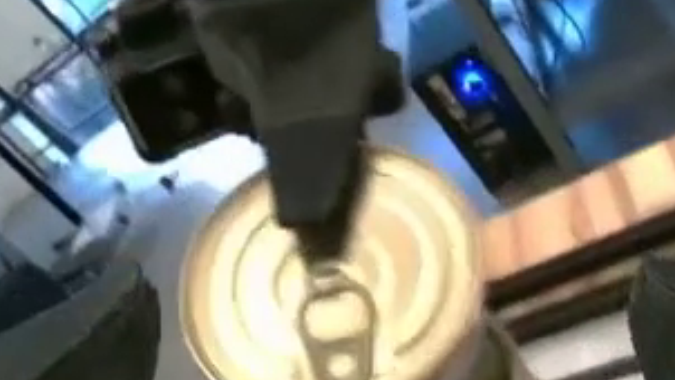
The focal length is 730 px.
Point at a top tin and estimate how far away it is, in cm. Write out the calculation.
Pixel: (318, 345)
Endpoints: (184, 326), (480, 256)
Size in pixels = √((480 - 184)² + (326 - 256)²) = 304 px
True size ≈ 8.1 cm
Depth = focal length · true size / size in pixels = 730 · 8.1 / 304 = 19.5 cm
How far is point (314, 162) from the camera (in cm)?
20.7
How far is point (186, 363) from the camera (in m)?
2.628
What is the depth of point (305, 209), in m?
0.199
